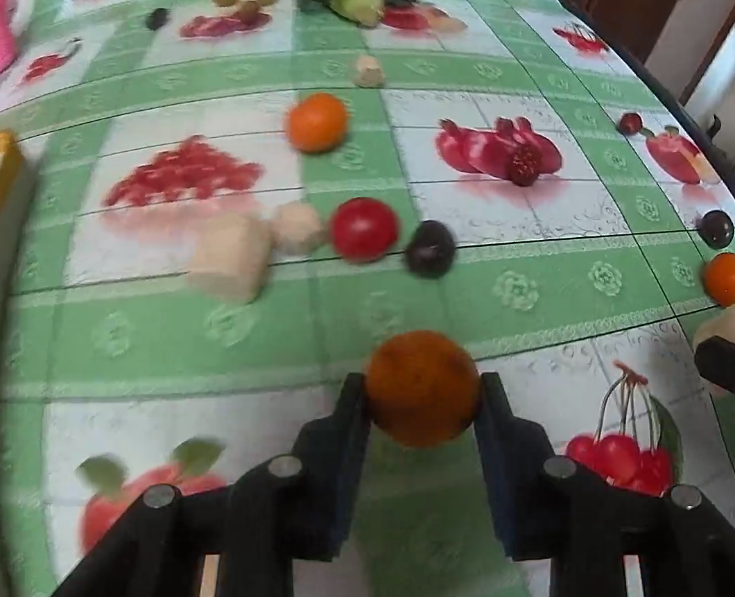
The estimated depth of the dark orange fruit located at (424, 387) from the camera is 10 centimeters.
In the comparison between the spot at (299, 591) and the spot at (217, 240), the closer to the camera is the spot at (299, 591).
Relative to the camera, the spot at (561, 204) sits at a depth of 23 centimeters.
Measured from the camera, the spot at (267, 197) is 22 centimeters away.
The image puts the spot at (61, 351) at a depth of 16 centimeters.
